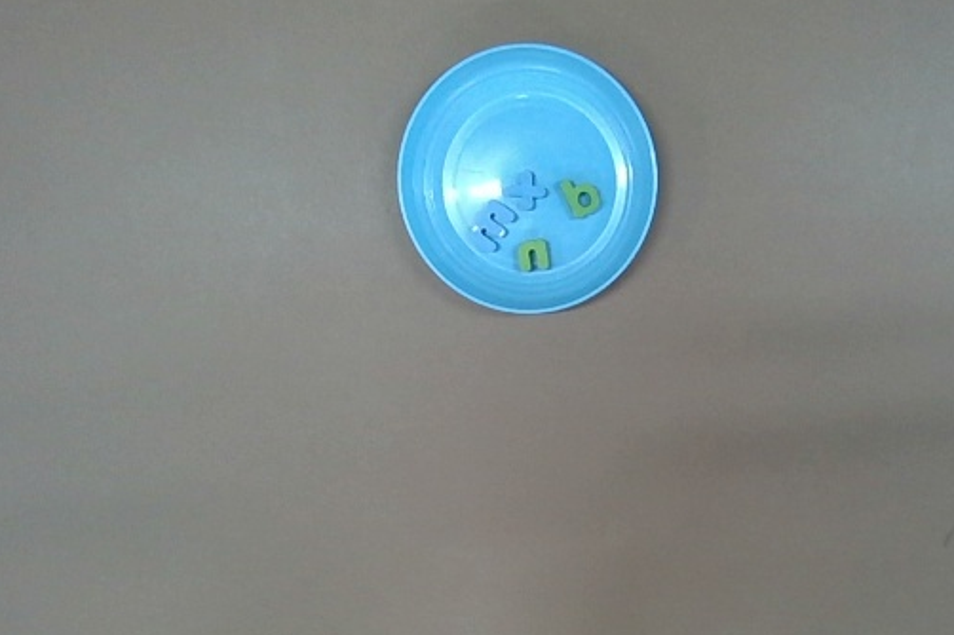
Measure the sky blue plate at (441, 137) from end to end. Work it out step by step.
Real span ≈ 19.9 cm
Opposite edges: (528, 44), (528, 312)
Apparent span = 312 - 44 = 268 px
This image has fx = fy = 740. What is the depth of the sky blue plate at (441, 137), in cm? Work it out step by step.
Depth = focal length · real span / apparent span = 740 · 19.9 / 268 = 54.9 cm
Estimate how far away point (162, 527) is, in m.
0.651
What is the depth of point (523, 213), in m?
0.586
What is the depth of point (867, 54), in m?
0.566
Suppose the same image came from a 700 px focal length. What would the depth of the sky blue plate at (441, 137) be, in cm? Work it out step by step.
Depth = focal length · real span / apparent span = 700 · 19.9 / 268 = 52.0 cm
